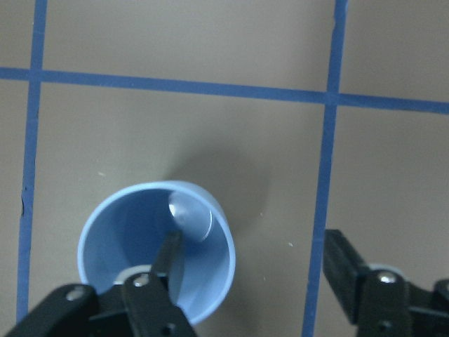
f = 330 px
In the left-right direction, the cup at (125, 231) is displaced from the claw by 7.9 centimeters left.
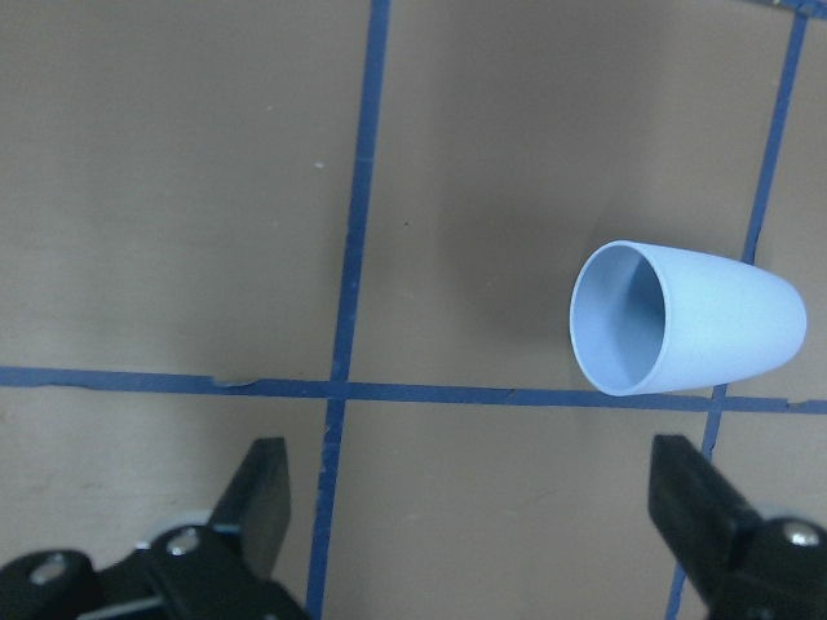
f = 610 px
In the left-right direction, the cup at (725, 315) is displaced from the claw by 12.9 centimeters right.
